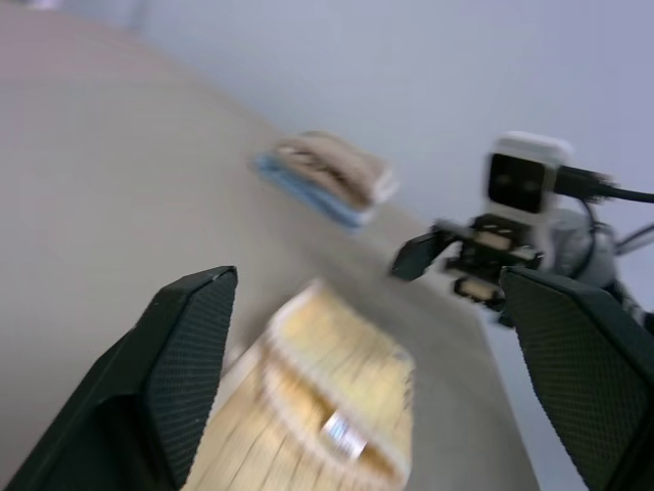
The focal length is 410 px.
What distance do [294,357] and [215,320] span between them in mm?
152

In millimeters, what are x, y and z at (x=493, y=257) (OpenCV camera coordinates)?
(110, 7, 265)

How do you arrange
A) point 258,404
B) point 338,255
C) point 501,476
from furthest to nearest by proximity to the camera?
point 338,255 → point 501,476 → point 258,404

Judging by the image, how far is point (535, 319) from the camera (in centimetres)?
8.8

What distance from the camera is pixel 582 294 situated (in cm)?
7.5

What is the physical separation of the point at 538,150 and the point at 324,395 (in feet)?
0.610

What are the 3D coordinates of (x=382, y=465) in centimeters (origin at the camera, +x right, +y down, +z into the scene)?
(2.9, 11.3, 20.6)

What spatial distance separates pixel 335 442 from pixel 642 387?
169 mm

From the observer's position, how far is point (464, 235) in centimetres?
27.3

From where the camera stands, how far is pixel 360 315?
35.4 centimetres

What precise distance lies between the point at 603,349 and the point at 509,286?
0.036 metres

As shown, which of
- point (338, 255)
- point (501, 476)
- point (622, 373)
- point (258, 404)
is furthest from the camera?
point (338, 255)

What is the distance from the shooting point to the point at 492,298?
266 millimetres

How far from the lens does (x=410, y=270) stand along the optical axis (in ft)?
0.908

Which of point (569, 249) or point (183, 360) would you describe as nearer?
point (183, 360)

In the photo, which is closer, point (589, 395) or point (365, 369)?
point (589, 395)

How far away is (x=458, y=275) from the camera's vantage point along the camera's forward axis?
27.8 centimetres

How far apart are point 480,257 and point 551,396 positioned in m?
0.199

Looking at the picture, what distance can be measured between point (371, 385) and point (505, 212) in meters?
0.143

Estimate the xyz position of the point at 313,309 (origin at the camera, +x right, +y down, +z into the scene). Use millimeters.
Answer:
(-9, 45, 288)

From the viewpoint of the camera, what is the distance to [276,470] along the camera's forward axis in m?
0.179

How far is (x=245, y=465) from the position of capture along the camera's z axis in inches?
6.83

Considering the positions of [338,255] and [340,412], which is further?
[338,255]
